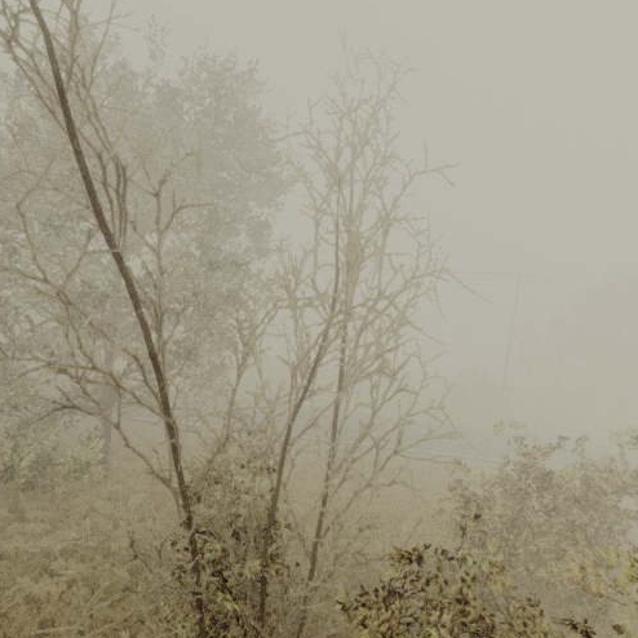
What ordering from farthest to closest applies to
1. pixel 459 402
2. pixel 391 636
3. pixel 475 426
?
pixel 459 402 > pixel 475 426 > pixel 391 636

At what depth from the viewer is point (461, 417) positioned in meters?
30.8

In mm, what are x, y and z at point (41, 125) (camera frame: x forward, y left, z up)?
(11150, 6865, 4725)

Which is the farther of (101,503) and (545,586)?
(101,503)

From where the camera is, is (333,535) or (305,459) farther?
(305,459)

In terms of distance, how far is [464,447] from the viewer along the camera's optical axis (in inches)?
896

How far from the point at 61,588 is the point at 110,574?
3.21 ft

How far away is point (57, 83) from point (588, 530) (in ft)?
40.7

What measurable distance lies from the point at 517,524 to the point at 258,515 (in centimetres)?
757

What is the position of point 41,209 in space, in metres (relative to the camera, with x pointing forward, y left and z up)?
(13.34, 8.36, 3.21)

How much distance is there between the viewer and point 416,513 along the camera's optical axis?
13.8 metres

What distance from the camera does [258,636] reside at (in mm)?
5798

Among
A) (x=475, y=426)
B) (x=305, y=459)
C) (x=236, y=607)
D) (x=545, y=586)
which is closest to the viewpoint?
(x=236, y=607)

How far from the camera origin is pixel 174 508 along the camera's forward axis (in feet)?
40.3

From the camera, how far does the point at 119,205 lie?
3627mm

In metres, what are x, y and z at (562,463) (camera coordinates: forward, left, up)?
(22.16, -13.86, -8.24)

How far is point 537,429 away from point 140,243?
29880mm

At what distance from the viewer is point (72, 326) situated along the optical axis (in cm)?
327

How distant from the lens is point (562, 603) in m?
9.77

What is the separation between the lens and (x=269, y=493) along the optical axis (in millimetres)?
6198

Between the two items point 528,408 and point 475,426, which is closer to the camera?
point 475,426

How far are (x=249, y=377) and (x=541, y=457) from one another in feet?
97.1
